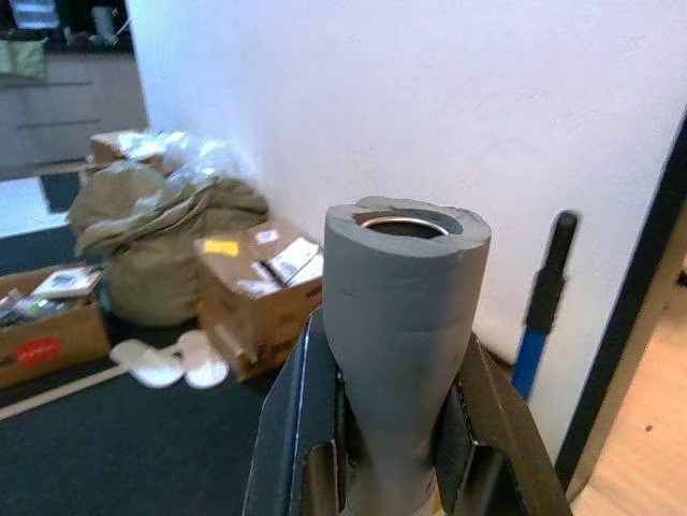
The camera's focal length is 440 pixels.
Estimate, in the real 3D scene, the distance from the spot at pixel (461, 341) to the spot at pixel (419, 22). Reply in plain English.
The distance separating the spot at pixel (461, 341) and the spot at pixel (419, 22) is roughly 35 inches.

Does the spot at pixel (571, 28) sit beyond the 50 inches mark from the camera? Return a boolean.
false

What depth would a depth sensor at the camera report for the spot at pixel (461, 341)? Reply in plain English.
The spot at pixel (461, 341) sits 3 inches from the camera.

